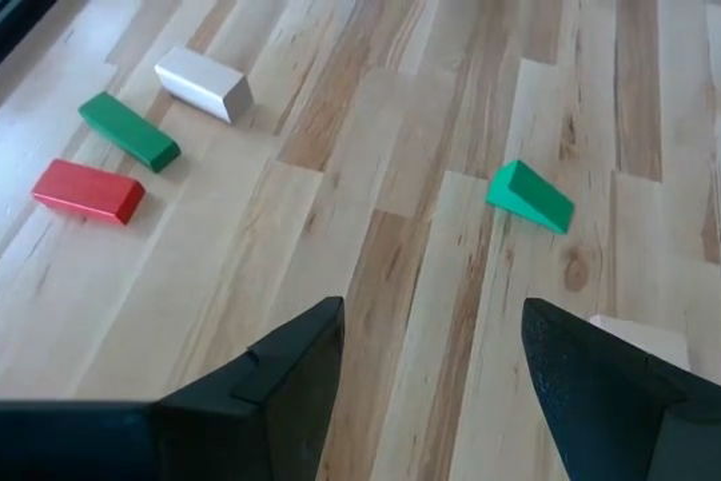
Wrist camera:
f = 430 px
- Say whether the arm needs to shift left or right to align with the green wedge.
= right
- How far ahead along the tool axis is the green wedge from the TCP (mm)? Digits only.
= 213
